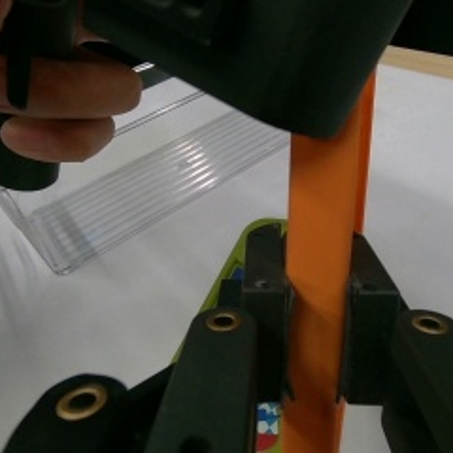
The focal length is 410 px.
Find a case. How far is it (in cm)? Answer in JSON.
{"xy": [325, 284], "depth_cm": 7.6}
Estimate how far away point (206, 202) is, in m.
0.304
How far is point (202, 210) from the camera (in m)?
0.298
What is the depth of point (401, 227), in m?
0.249
